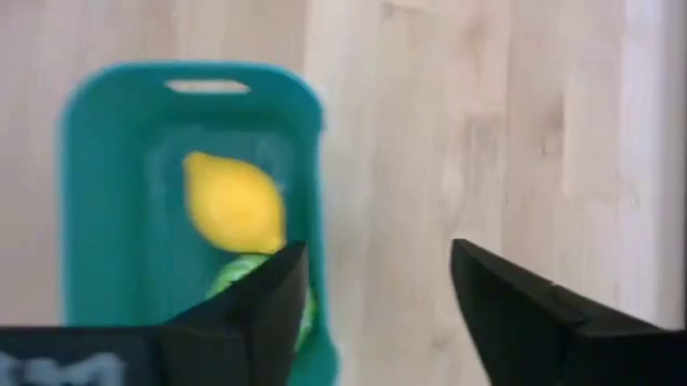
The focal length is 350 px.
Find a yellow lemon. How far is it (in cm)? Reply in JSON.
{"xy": [234, 204], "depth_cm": 16.3}
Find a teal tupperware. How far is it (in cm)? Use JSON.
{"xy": [142, 264], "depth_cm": 18.8}
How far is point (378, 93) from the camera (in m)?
0.220
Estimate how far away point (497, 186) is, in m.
0.235
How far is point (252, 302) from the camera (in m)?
0.065
